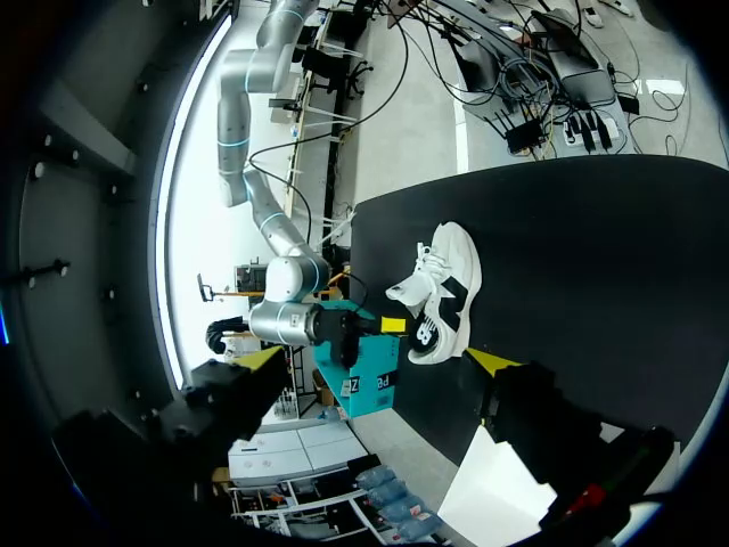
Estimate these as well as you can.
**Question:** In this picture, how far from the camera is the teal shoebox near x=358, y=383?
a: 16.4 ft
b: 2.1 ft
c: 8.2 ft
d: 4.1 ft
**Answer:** b: 2.1 ft

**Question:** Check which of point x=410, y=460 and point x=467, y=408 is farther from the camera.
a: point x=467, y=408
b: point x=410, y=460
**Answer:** b: point x=410, y=460

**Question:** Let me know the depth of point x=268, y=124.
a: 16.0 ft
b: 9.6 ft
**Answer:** b: 9.6 ft

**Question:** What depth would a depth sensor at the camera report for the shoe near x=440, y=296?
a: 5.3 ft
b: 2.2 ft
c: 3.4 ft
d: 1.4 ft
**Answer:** d: 1.4 ft

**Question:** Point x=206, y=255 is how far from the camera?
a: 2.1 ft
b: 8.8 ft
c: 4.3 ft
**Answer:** b: 8.8 ft

